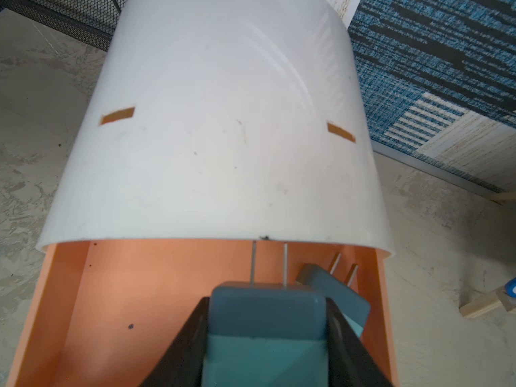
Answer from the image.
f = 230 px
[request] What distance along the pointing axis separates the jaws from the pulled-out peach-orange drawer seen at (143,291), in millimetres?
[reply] approx. 39 mm
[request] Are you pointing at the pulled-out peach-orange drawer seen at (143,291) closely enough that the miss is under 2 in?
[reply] no
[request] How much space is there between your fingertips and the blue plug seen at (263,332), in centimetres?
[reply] approx. 1.4 cm
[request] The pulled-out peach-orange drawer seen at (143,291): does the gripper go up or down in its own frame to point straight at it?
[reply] down
